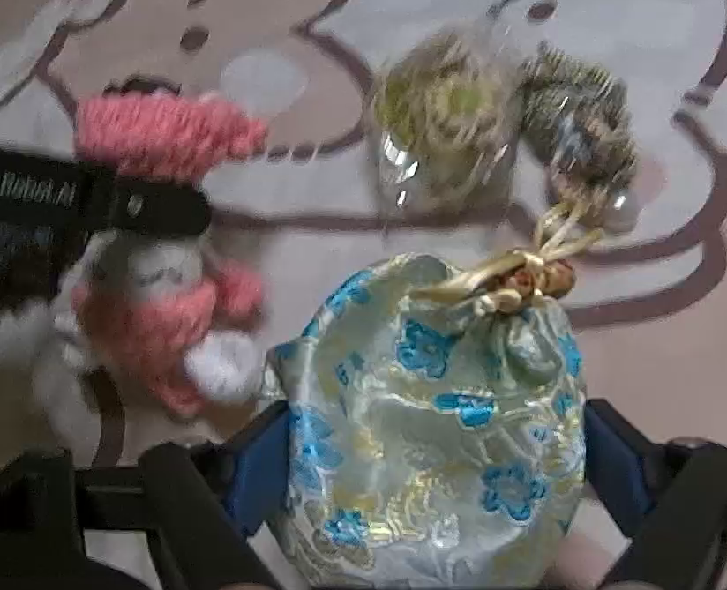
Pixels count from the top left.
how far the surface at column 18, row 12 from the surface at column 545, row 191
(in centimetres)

55.3

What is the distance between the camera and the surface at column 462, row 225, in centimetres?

29.0

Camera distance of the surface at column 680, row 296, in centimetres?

24.5

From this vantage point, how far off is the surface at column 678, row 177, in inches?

10.8

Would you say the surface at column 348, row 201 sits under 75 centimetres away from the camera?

yes

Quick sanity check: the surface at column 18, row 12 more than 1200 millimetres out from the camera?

no

